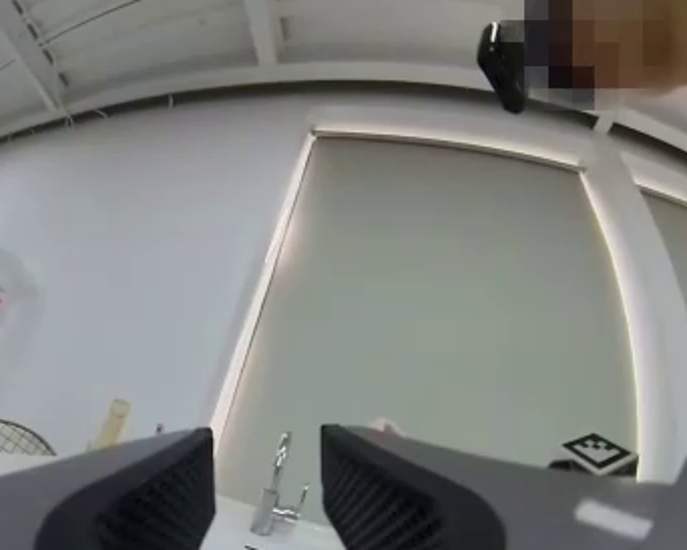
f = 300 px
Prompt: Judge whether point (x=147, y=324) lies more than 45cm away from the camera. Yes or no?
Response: Yes.

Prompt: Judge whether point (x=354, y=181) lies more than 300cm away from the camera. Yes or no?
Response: No.

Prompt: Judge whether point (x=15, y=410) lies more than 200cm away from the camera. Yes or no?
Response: No.

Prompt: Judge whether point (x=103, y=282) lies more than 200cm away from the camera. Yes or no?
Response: No.

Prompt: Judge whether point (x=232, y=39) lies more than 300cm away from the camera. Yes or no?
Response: No.

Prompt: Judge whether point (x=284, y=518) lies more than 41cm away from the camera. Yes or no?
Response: Yes.

